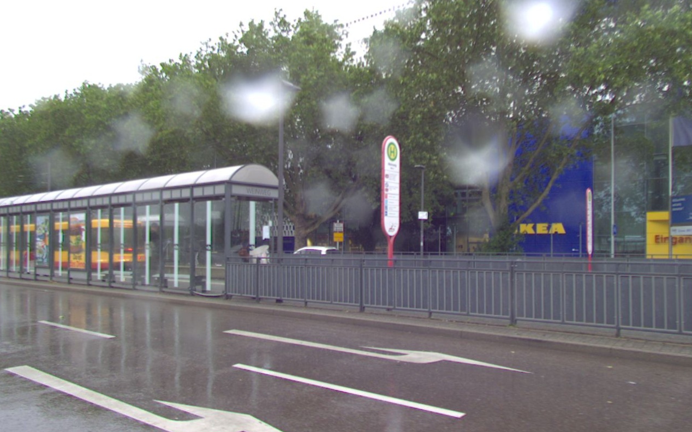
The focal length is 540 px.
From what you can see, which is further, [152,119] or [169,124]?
[152,119]

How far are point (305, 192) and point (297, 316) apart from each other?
37.7 meters

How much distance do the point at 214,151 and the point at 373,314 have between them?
137 feet

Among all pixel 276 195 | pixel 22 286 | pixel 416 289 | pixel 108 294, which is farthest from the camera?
pixel 22 286

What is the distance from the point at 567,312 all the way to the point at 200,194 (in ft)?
29.0

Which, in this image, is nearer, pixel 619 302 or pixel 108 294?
pixel 619 302

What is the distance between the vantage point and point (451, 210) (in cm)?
5460

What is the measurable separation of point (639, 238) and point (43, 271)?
5022cm

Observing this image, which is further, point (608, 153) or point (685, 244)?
point (685, 244)

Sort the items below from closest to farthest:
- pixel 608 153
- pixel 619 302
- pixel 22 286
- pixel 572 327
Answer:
pixel 619 302 < pixel 572 327 < pixel 22 286 < pixel 608 153

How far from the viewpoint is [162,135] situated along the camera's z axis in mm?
36346

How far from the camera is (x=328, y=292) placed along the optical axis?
34.1 feet

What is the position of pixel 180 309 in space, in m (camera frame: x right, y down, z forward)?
(-3.65, 1.99, 11.87)

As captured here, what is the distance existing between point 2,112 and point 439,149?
172 ft

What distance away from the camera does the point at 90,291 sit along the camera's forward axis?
604 inches

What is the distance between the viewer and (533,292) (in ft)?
25.8

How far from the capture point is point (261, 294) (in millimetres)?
11558

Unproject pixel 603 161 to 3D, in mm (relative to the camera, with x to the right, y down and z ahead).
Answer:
(16771, -3460, 35802)

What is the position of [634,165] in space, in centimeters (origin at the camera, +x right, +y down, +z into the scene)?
(1857, -317, 3543)

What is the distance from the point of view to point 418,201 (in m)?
46.6

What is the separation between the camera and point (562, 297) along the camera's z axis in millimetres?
7566

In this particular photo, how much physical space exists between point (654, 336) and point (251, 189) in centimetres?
893

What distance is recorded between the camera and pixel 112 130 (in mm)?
50474
